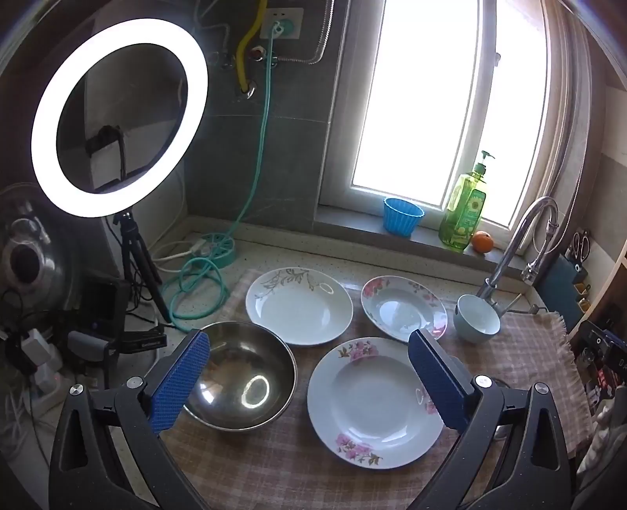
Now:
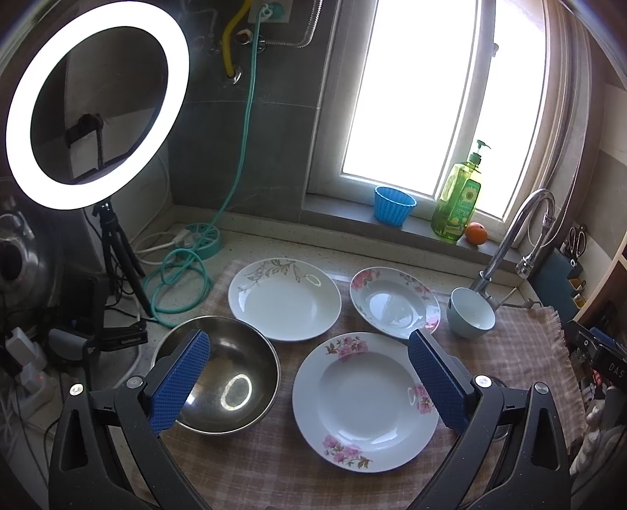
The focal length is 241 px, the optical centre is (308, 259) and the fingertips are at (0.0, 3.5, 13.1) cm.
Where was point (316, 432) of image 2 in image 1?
[329, 430]
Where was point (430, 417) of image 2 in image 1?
[437, 417]
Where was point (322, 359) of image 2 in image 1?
[334, 363]
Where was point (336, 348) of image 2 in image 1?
[348, 352]
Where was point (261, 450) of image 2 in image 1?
[277, 448]
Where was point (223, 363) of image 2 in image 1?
[242, 365]
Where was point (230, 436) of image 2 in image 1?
[247, 434]
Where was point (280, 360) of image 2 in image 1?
[297, 363]
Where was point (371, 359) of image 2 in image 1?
[381, 362]
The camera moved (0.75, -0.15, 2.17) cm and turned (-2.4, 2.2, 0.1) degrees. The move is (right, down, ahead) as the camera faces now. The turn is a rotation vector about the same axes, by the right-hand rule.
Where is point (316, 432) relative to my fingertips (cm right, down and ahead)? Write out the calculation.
In image 1: (329, 430)
Lens distortion: large, but it mostly cancels out here
Without the rotation = (329, 430) rotated by (2.4, -2.2, -0.1) degrees = (320, 415)
Disparity in y = 415 - 432 = -17 px
Pixels from centre = 415 - 259 = 156 px
Depth = (focal length * move down - pixels from centre * move ahead) / disparity = (241 * (-0.15) - 156 * 2.17) / (-17) = (-36.15 - 338.52) / (-17) = -374.67 / (-17) = 22.0 cm
Right of the camera ≈ 0.9 cm
Down from the camera ≈ 19.3 cm
Offset = (right, down, depth) - fingertips = (0.9, 19.3, 22.0) - (0.0, 3.5, 13.1) = (0.9, 15.8, 8.9) cm
Would the fingertips close on that exact spot? no
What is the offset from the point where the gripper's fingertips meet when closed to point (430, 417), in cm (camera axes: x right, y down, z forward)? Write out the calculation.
In image 1: (437, 417)
Lens distortion: too large to triangulate
Depth ≈ 23.8 cm
Right of the camera ≈ 16.1 cm
Down from the camera ≈ 20.8 cm
Offset = (right, down, depth) - fingertips = (16.1, 20.8, 23.8) - (0.0, 3.5, 13.1) = (16.1, 17.3, 10.7) cm
Would the fingertips close on that exact spot? no
